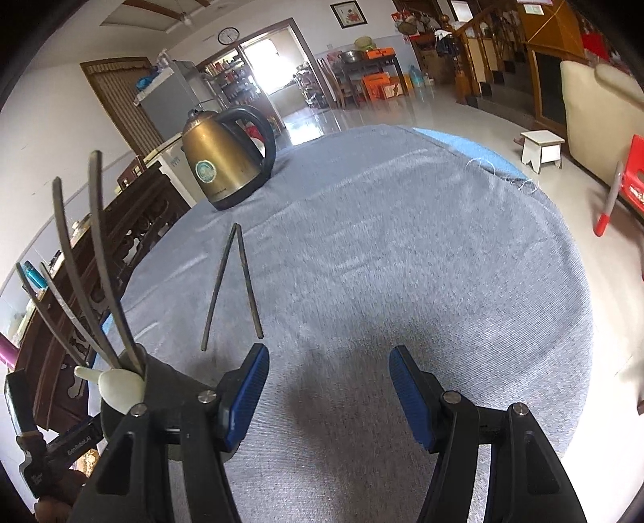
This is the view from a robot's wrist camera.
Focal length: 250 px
I want to know how far the point at <445, 120> is from the camera. In m, please. Just the number. 1.830
Which is farther out, the point at <506, 186> or the point at <425, 134>? point at <425, 134>
depth from camera for the point at <415, 263>
In m, please. Just the number. 0.216
From this vantage point, how far off is the point at <244, 413>? In m, please. Just the number. 0.075
For my depth test, please say which of the point at <116, 339> and the point at <512, 238> is the farther object. point at <116, 339>
